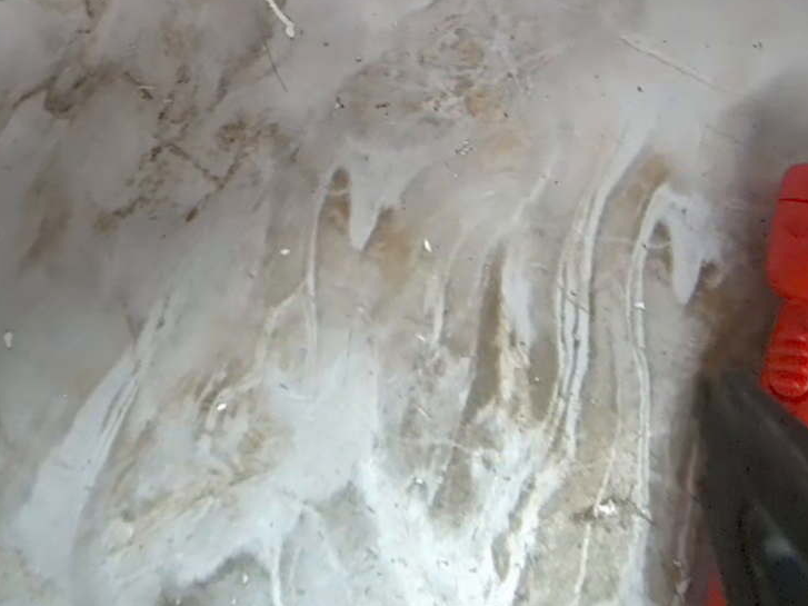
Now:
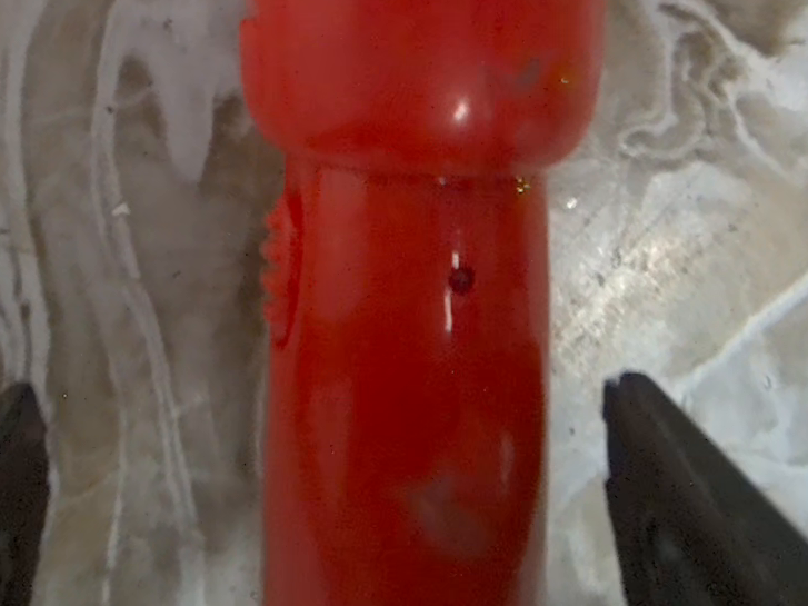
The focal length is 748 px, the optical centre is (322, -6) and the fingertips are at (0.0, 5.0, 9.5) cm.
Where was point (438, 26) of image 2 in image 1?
out of view
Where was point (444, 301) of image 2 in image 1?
out of view
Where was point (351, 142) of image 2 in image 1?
out of view
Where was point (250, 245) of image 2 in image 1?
[707, 351]
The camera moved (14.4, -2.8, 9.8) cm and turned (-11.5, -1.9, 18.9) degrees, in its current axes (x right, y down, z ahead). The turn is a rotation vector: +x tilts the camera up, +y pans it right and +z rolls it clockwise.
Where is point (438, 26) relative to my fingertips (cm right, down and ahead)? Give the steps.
Match in image 1: out of view, so can't triangulate
Estimated depth ≈ 7.8 cm
Right of the camera = (x - centre x) × depth / focal length = (438 - 322) × 7.8 / 748 = 1.2 cm
Down from the camera = (y - centre y) × depth / focal length = (26 - (-6)) × 7.8 / 748 = 0.3 cm
Offset = (right, down, depth) - fingertips = (1.2, 0.3, 7.8) - (0.0, 5.0, 9.5) = (1.2, -4.7, -1.7) cm
Between the fingers? no
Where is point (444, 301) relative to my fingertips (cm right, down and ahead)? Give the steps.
Match in image 1: out of view, so can't triangulate
Estimated depth ≈ 8.3 cm
Right of the camera ≈ 1.3 cm
Down from the camera ≈ 3.2 cm
Offset = (right, down, depth) - fingertips = (1.3, 3.2, 8.3) - (0.0, 5.0, 9.5) = (1.3, -1.8, -1.2) cm
Between the fingers? no
